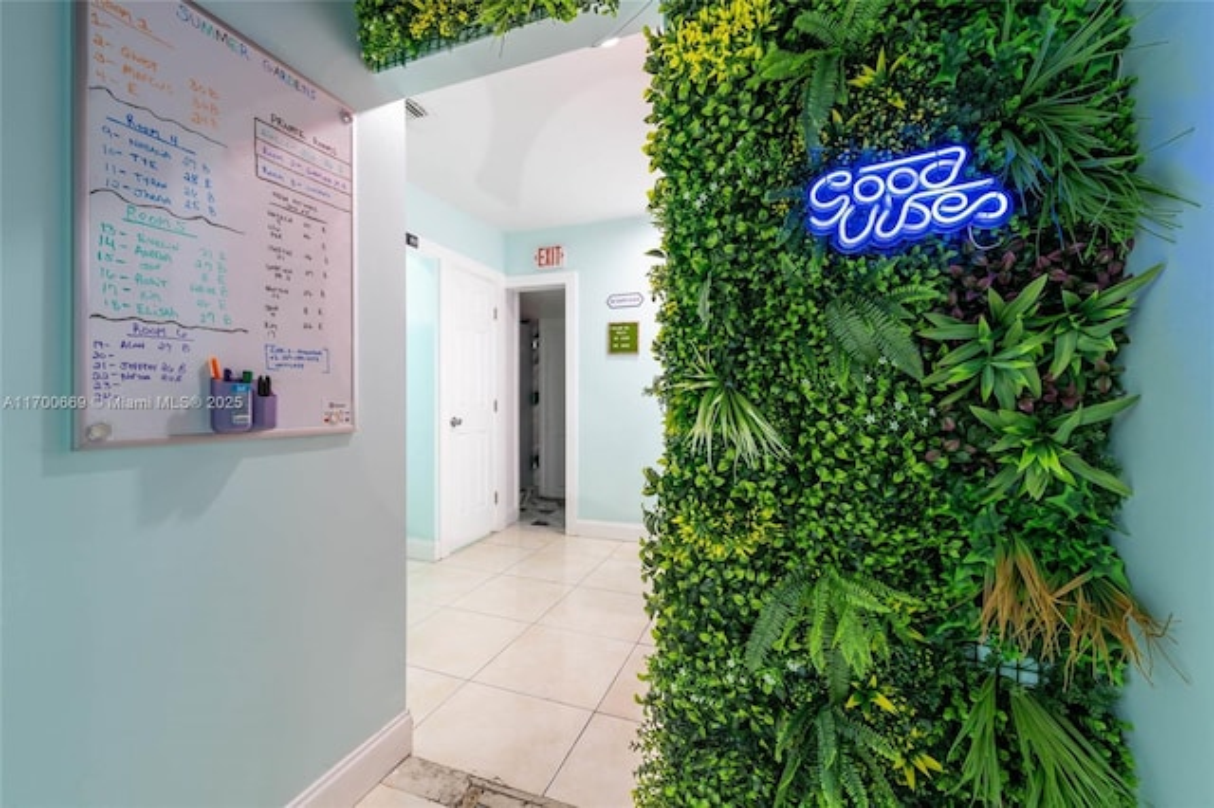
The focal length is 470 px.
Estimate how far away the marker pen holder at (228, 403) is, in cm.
115.2
